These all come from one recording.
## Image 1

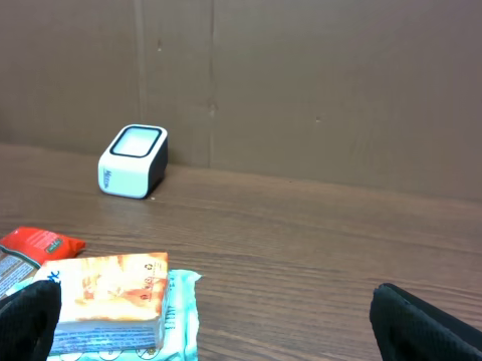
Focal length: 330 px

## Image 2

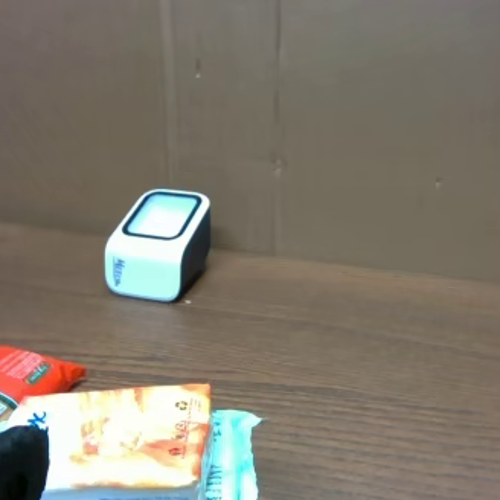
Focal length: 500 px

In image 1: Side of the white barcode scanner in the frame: left.
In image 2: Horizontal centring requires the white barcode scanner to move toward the right.
